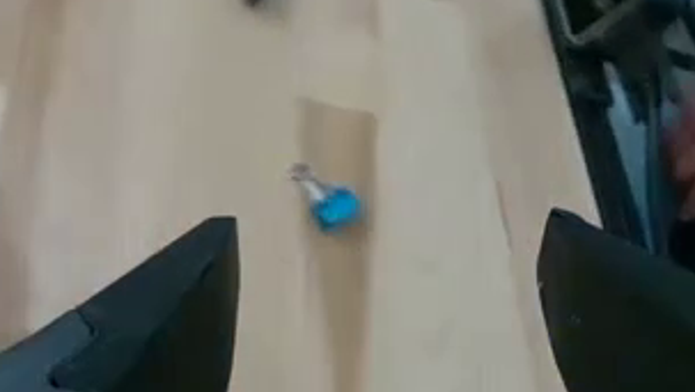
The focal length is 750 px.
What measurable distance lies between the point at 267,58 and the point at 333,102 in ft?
0.096

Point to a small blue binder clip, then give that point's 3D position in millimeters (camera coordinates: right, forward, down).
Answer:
[329, 200], at (-6, 247, 1)

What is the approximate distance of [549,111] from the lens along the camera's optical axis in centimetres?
32.5

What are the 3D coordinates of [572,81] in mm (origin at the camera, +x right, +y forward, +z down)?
(103, 338, -53)

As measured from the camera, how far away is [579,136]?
0.326 meters

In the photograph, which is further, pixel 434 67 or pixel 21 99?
pixel 434 67

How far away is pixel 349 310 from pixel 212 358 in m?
0.150

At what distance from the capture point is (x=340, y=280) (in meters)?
0.241

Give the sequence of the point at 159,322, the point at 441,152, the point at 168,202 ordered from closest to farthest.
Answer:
the point at 159,322, the point at 168,202, the point at 441,152

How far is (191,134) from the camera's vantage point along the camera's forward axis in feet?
0.788

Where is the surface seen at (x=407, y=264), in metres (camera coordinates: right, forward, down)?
(0.020, 0.256, 0.023)

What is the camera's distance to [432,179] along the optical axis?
0.910 ft

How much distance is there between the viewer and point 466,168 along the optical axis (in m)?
0.288

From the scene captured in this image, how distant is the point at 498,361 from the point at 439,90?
10.8 cm

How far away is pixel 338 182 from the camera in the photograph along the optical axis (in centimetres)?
25.7

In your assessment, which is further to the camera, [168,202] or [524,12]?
[524,12]

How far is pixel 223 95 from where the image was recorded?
252 mm
